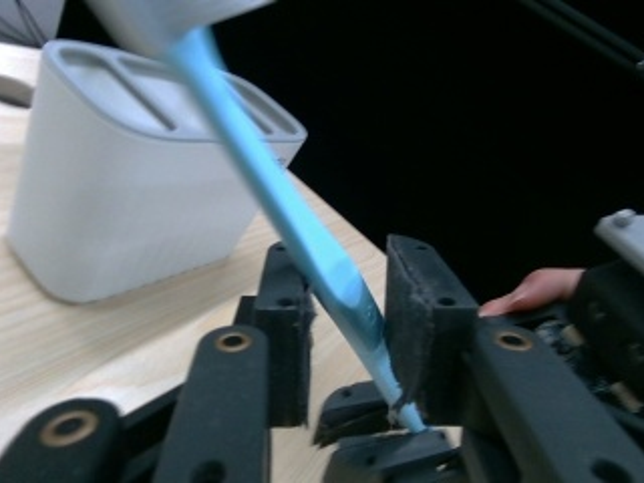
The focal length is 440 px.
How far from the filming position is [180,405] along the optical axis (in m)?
0.055

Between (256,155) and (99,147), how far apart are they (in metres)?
0.130

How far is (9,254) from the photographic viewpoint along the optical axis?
231mm

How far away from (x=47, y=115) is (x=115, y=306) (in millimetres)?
109

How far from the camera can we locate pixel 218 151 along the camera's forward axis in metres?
0.212

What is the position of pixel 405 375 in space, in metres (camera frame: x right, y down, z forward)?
(0.017, 0.027, 0.087)

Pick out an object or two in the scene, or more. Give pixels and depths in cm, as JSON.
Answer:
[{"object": "handle", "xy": [290, 212], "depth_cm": 8.4}]

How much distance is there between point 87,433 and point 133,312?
211mm

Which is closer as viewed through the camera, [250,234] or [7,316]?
[7,316]

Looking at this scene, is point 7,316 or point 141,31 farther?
point 7,316

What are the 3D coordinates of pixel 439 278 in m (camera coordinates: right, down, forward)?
(0.022, 0.007, 0.084)

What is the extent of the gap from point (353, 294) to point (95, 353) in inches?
6.98

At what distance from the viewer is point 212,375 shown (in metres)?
0.061

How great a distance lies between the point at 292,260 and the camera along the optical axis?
9.2 cm

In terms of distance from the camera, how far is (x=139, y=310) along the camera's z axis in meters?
0.251

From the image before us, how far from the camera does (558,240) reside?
2.344 ft

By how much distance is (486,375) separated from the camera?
0.215 ft

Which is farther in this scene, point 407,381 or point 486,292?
point 486,292
